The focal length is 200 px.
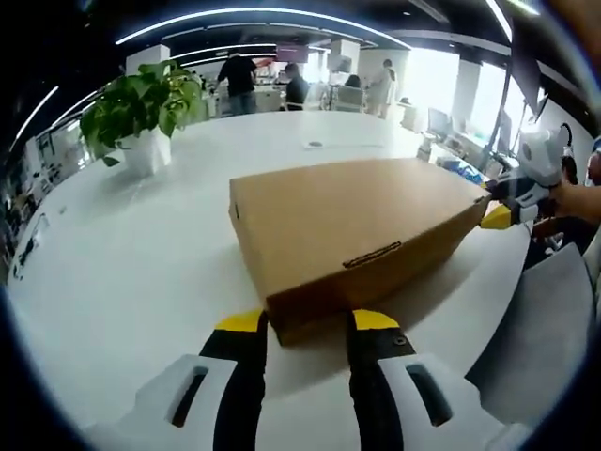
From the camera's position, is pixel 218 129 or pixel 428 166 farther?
pixel 218 129

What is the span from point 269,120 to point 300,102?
1906 mm

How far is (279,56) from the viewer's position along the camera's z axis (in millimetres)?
2295

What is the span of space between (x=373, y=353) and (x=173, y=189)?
0.43 meters

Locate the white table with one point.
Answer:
(122, 254)

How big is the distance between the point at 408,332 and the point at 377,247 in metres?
0.14

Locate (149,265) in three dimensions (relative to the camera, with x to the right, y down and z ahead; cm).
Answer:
(-21.7, 5.7, 20.4)

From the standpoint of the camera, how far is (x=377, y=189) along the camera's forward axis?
0.16 metres

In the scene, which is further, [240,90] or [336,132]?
[240,90]

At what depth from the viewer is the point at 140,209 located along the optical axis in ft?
0.95

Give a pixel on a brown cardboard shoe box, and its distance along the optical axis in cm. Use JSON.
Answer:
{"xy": [357, 235], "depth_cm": 11.2}

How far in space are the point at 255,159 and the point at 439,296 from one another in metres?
0.46

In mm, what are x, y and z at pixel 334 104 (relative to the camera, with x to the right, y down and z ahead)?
(436, -1912, 2769)

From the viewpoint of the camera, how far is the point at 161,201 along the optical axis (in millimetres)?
310

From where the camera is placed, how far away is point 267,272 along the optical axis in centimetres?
9.0

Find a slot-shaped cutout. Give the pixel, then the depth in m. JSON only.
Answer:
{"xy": [373, 255], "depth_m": 0.099}

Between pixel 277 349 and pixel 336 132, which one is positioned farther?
pixel 336 132

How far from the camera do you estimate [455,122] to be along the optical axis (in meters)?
2.64

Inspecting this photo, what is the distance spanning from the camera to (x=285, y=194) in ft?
0.49

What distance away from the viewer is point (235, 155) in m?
0.47
